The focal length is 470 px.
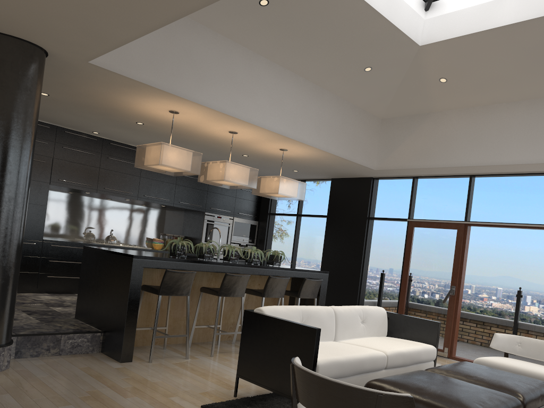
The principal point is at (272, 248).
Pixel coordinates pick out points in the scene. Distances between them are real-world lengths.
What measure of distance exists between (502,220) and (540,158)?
1100 mm

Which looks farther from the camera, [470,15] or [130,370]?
[470,15]

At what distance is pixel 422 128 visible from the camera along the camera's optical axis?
6.93m

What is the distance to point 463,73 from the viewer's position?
5.85 meters

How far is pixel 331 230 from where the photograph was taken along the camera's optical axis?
28.2 feet

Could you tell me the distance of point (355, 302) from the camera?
810 centimetres

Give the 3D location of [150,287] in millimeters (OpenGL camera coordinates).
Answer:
(-1286, -403, -4945)

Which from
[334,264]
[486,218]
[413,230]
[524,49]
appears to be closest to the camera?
[524,49]

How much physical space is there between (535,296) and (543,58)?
165 inches

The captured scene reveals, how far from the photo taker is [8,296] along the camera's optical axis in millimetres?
3923

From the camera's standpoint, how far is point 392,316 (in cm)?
521

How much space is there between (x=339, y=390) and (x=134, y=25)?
280cm

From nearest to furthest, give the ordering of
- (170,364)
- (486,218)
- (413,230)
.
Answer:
(170,364), (486,218), (413,230)

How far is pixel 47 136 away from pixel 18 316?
9.83ft

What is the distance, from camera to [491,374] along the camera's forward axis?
3.86 meters

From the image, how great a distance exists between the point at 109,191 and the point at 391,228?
4.68 meters

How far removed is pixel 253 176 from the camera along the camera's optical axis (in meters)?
6.02

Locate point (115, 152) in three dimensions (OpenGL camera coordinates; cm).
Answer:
(-254, 156, -762)

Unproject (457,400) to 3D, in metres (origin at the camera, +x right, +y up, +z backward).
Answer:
(1.18, -0.97, -2.99)

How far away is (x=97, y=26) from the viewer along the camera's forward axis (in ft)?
11.2

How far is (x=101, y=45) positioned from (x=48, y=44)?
486 millimetres

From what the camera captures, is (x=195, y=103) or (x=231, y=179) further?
(x=231, y=179)

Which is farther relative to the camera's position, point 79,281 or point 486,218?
point 486,218
